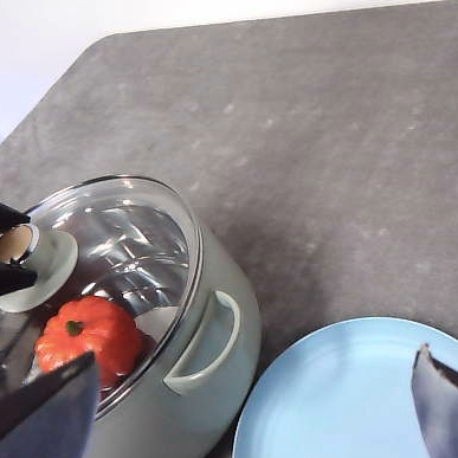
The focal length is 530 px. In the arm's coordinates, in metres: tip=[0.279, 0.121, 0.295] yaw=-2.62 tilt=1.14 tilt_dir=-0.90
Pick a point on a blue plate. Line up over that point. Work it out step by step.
Blue plate: pixel (330, 447)
Where the gripper would land: below the picture
Offset right in the picture ~ -0.031 m
Offset up in the picture ~ 0.095 m
Picture right, in the arm's axes = (cos(yaw), sin(yaw)) = (cos(-2.62), sin(-2.62)) = (-0.867, -0.498)
Picture up, in the arm's axes = (-sin(yaw), cos(yaw)) = (0.498, -0.867)
Move = offset right * picture right + offset up * picture up = -0.031 * (-0.867, -0.498) + 0.095 * (0.498, -0.867) = (0.074, -0.067) m
Goal = tip + move = (0.279, 0.121) + (0.074, -0.067) = (0.353, 0.054) m
Length of the move = sqrt(0.074**2 + (-0.067)**2) = 0.100 m
Lined up before the move (within 0.02 m)? 0.100 >= 0.02, so no
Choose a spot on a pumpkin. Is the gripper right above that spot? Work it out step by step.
Pumpkin: pixel (88, 323)
Where the gripper would land: below the picture
Offset right in the picture ~ -0.194 m
Offset up in the picture ~ 0.175 m
Picture right, in the arm's axes = (cos(yaw), sin(yaw)) = (cos(-2.62), sin(-2.62)) = (-0.867, -0.498)
Picture up, in the arm's axes = (-sin(yaw), cos(yaw)) = (0.498, -0.867)
Move = offset right * picture right + offset up * picture up = -0.194 * (-0.867, -0.498) + 0.175 * (0.498, -0.867) = (0.255, -0.055) m
Goal = tip + move = (0.279, 0.121) + (0.255, -0.055) = (0.534, 0.066) m
Length of the move = sqrt(0.255**2 + (-0.055)**2) = 0.261 m
Lined up (within 0.02 m)? 0.261 >= 0.02, so no
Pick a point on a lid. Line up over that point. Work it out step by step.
Lid: pixel (133, 233)
Where the gripper would land: below the picture
Offset right in the picture ~ -0.172 m
Offset up in the picture ~ 0.271 m
Picture right, in the arm's axes = (cos(yaw), sin(yaw)) = (cos(-2.62), sin(-2.62)) = (-0.867, -0.498)
Picture up, in the arm's axes = (-sin(yaw), cos(yaw)) = (0.498, -0.867)
Move = offset right * picture right + offset up * picture up = -0.172 * (-0.867, -0.498) + 0.271 * (0.498, -0.867) = (0.284, -0.149) m
Goal = tip + move = (0.279, 0.121) + (0.284, -0.149) = (0.563, -0.028) m
Length of the move = sqrt(0.284**2 + (-0.149)**2) = 0.321 m
Lined up before the move (within 0.02 m)? 0.321 >= 0.02, so no
